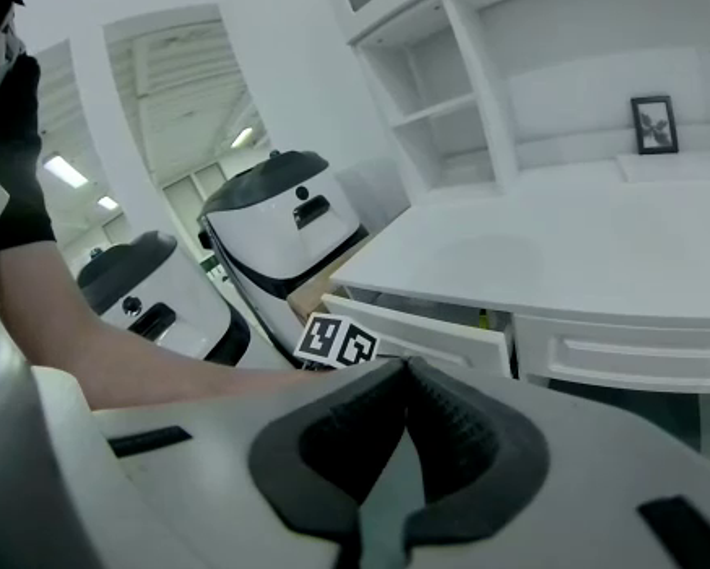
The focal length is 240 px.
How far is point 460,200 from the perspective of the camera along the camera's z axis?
607 mm

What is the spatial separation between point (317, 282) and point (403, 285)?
0.413 meters

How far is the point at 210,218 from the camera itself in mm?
939

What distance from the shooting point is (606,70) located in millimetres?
264

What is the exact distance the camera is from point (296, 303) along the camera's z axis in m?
0.751

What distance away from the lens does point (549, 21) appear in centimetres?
27.5

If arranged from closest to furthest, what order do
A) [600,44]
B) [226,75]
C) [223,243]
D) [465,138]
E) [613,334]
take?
[613,334]
[600,44]
[465,138]
[223,243]
[226,75]

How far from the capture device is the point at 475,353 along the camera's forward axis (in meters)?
0.349

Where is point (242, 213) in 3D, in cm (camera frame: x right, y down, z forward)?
(-40.9, -23.8, 84.4)

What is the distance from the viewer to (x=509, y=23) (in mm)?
345

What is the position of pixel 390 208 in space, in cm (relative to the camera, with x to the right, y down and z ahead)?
(17.1, -37.2, 116.4)

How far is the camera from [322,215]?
99.1 cm

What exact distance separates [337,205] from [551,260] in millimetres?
881

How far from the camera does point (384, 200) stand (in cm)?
115.7

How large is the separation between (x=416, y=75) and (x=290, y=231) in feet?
2.371

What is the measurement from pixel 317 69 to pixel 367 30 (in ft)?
2.041

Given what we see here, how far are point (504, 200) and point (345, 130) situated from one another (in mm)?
864

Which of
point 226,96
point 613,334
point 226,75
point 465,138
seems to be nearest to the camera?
point 613,334

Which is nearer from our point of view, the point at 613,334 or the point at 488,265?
the point at 613,334

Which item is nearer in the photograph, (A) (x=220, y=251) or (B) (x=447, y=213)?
(B) (x=447, y=213)

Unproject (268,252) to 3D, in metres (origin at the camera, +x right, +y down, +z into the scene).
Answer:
(-0.320, -0.110, 0.906)

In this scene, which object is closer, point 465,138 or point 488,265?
point 488,265

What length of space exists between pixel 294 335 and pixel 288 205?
56.7 cm
